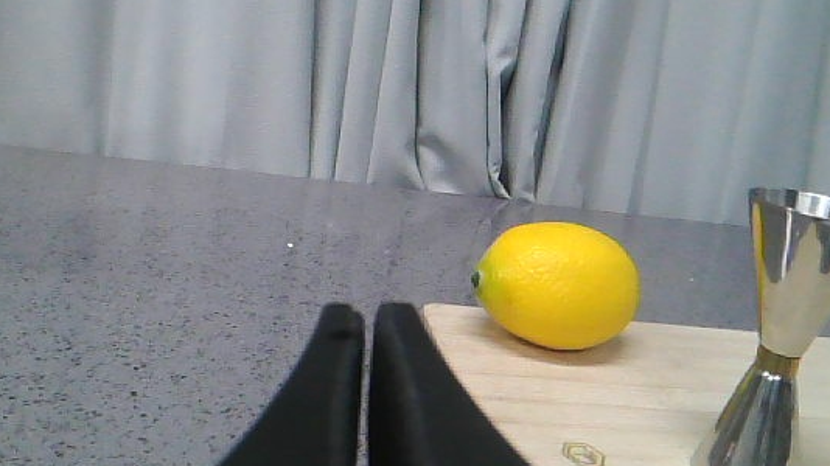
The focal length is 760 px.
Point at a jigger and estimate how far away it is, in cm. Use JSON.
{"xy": [810, 241], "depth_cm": 27.6}
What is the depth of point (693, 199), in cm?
82.1
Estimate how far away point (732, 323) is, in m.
0.532
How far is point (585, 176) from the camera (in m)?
0.799
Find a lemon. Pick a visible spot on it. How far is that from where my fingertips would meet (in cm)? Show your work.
Where the fingertips would meet: pixel (368, 357), depth ≈ 11.6 cm
Lemon: pixel (558, 283), depth ≈ 37.4 cm
Ahead = object depth − fingertip depth = 37.4 − 11.6 = 25.8 cm
Right of the fingertips ≈ 9.2 cm
Down from the fingertips ≈ 3.7 cm
Straight-line distance = √(ahead² + right² + down²) = √(25.8² + 9.2² + 3.7²) = 27.6 cm
